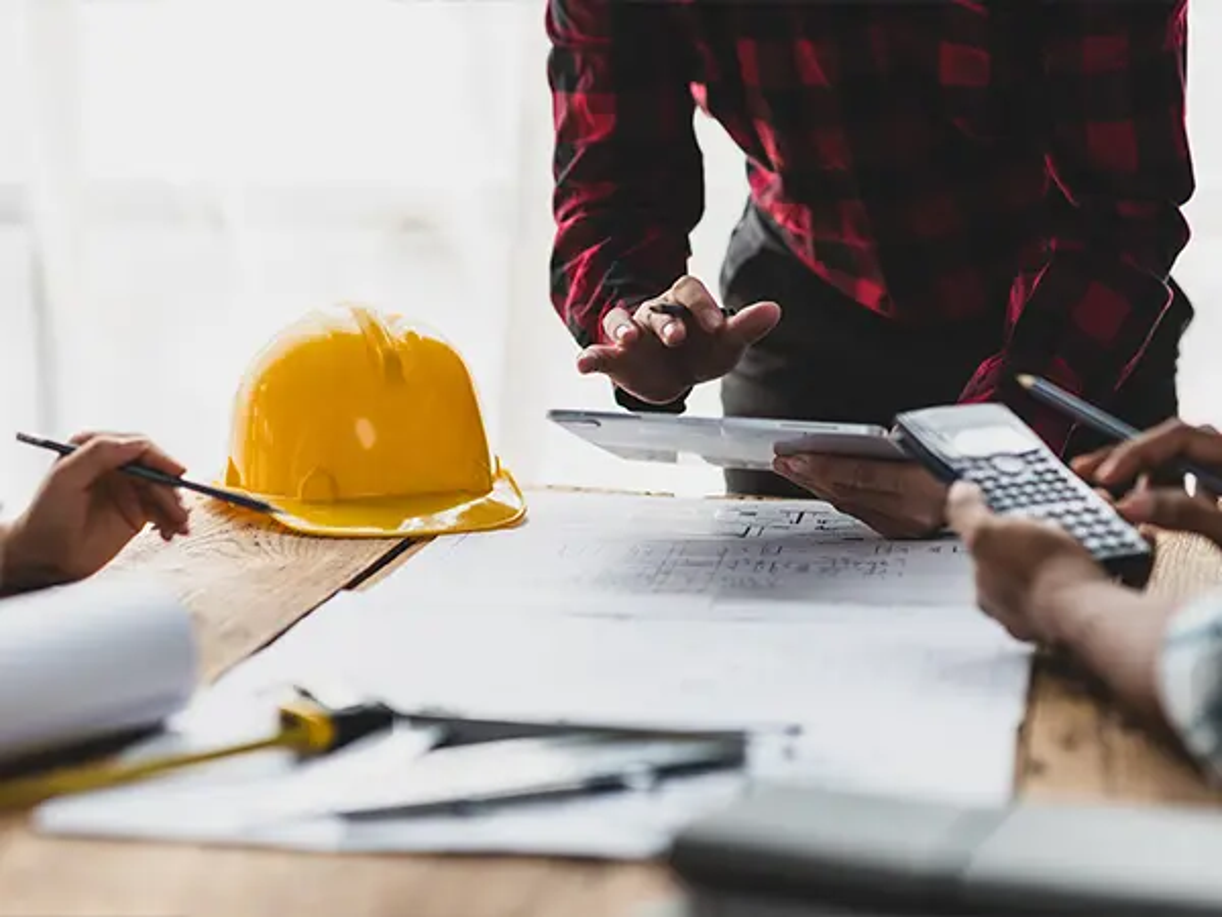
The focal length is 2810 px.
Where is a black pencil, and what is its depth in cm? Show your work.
Pixel: (159, 477)
Edge pixels: (17, 435), (278, 512)
Size in pixels = √((278 − 17)² + (512 − 435)²) = 272 px
True size ≈ 17.9 cm
Depth = focal length × true size / size in pixels = 2810 × 17.9 / 272 = 184.9 cm
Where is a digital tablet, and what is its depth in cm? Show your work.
Pixel: (724, 439)
Edge pixels: (548, 418), (899, 447)
Size in pixels = √((899 − 548)² + (447 − 418)²) = 352 px
True size ≈ 23.9 cm
Depth = focal length × true size / size in pixels = 2810 × 23.9 / 352 = 190.8 cm
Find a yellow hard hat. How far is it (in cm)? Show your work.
Pixel: (367, 433)
Edge pixels: (243, 382), (524, 502)
Size in pixels = √((524 − 243)² + (502 − 382)²) = 306 px
True size ≈ 22.7 cm
Depth = focal length × true size / size in pixels = 2810 × 22.7 / 306 = 208.5 cm
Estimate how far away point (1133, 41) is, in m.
2.06
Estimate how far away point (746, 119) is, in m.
2.32
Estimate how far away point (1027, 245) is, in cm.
227.1
